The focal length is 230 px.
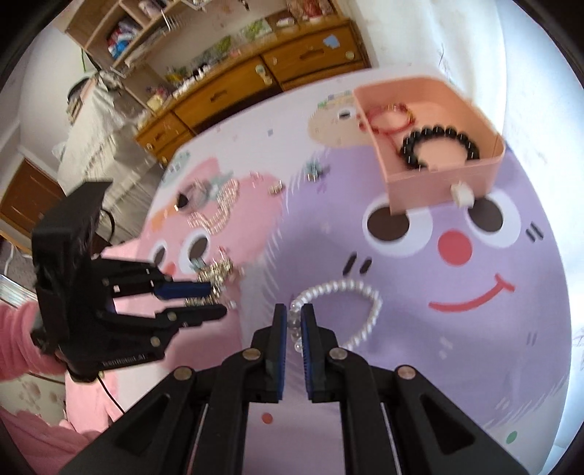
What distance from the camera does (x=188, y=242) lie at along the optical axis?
314 millimetres

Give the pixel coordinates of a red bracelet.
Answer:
(389, 119)

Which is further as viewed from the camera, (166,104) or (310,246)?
(166,104)

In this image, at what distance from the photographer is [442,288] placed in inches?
5.91

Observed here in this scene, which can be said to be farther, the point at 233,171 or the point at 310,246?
the point at 233,171

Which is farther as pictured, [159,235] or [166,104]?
[166,104]

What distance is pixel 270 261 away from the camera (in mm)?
233

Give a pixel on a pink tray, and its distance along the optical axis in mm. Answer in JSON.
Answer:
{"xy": [442, 183], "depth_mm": 148}

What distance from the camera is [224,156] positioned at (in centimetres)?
37.3

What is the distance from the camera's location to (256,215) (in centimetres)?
27.0

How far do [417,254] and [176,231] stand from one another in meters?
0.353

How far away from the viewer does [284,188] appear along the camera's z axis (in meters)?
0.267

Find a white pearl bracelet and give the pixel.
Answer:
[361,307]

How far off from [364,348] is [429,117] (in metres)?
0.282

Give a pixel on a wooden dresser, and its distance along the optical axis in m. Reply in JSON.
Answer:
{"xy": [256, 80], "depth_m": 0.666}

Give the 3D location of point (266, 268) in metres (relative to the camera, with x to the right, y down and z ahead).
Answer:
(-0.028, 0.017, 0.232)

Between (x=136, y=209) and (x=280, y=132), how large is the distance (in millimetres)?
1499

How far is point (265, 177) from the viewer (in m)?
0.292

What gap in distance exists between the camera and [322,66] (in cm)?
59.8

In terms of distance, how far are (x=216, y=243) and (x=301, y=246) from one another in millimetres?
123

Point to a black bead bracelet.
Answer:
(438, 146)

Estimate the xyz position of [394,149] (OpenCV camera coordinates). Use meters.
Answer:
(0.113, -0.114, 0.214)
